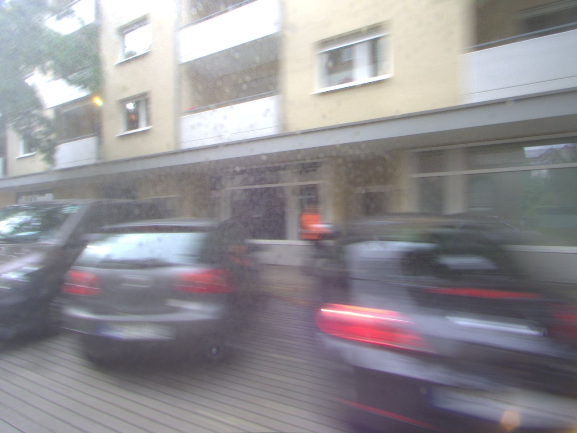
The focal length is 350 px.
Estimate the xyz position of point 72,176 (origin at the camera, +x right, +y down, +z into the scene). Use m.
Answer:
(-8.28, -1.49, 13.11)

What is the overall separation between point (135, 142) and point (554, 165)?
12.9 metres

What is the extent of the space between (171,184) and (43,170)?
873 cm

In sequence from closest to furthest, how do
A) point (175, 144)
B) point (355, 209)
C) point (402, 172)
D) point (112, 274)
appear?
1. point (112, 274)
2. point (402, 172)
3. point (355, 209)
4. point (175, 144)

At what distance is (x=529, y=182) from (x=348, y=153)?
394 centimetres

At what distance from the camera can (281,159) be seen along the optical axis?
32.9ft

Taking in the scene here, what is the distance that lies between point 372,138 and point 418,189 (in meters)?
1.93

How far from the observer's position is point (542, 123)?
6.78 m

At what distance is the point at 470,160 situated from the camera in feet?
27.0

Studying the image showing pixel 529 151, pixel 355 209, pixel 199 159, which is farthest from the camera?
pixel 355 209

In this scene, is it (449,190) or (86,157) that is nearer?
(449,190)

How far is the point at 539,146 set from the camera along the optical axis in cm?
767

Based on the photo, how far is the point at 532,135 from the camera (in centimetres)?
769

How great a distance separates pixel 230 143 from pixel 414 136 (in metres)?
4.59

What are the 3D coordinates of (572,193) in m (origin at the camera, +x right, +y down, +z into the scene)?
(5.61, -0.42, 7.37)

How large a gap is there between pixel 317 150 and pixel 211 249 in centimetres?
599

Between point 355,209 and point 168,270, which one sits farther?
point 355,209

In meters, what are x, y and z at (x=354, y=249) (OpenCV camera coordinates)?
(0.53, 0.25, 2.89)

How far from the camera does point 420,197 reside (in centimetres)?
869

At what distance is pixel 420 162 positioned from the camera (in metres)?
8.69

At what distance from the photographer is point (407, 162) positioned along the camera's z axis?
8.81m

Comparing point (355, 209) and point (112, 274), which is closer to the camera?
point (112, 274)

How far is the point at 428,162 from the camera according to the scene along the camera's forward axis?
8610 millimetres
